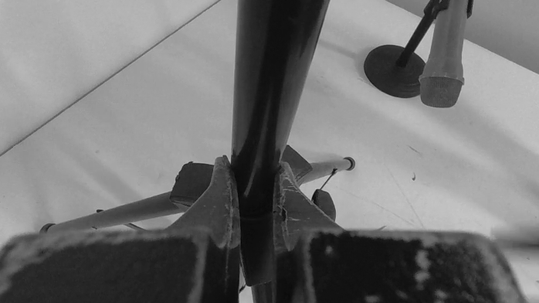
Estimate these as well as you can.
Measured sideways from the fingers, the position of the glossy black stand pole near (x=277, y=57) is 4 mm right.
